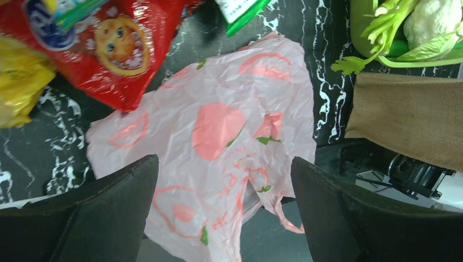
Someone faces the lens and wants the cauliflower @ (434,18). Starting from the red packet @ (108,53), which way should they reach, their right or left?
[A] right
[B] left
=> B
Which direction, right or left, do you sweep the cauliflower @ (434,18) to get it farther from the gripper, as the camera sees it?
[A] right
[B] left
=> A
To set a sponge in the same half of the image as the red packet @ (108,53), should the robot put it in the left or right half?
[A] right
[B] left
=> B
